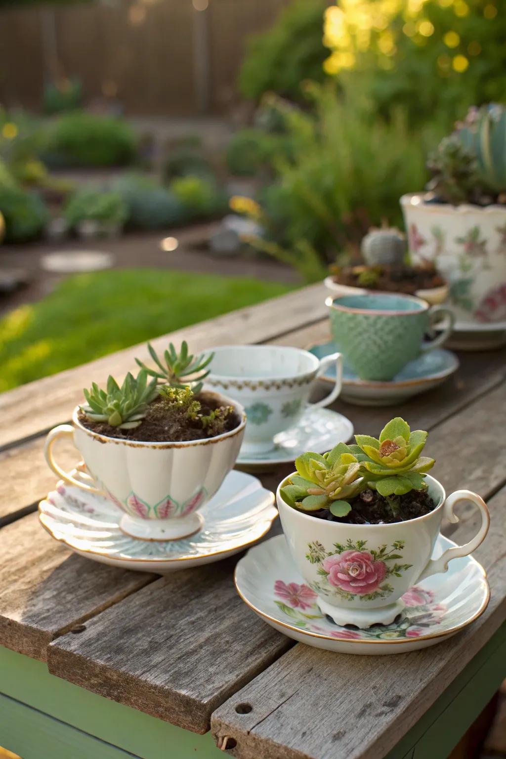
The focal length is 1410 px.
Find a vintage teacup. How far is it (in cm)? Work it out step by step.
Location: (372, 557)
Endpoints: (300, 572), (487, 529)
Apparent span = √((487 - 300)² + (572 - 529)²) = 192 px
True span ≈ 11.2 cm
Distance from the camera = focal length · true span / apparent span = 1410 · 11.2 / 192 = 82.2 cm
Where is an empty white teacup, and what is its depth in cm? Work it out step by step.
Location: (271, 386)
Endpoints: (213, 388), (341, 385)
Apparent span = √((341 - 213)² + (388 - 385)²) = 128 px
True span ≈ 9.9 cm
Distance from the camera = focal length · true span / apparent span = 1410 · 9.9 / 128 = 109.1 cm
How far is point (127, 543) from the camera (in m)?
0.93
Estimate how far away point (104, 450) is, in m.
0.91
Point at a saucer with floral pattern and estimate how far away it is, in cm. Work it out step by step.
Location: (318, 631)
Endpoints: (239, 594), (483, 610)
Apparent span = √((483 - 239)² + (610 - 594)²) = 245 px
True span ≈ 14.8 cm
Distance from the camera = focal length · true span / apparent span = 1410 · 14.8 / 245 = 85.2 cm
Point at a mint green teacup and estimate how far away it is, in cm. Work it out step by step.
Location: (385, 331)
Endpoints: (331, 332), (451, 328)
Apparent span = √((451 - 331)² + (332 - 328)²) = 120 px
True span ≈ 10.5 cm
Distance from the camera = focal length · true span / apparent span = 1410 · 10.5 / 120 = 123.4 cm
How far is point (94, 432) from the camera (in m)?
0.91
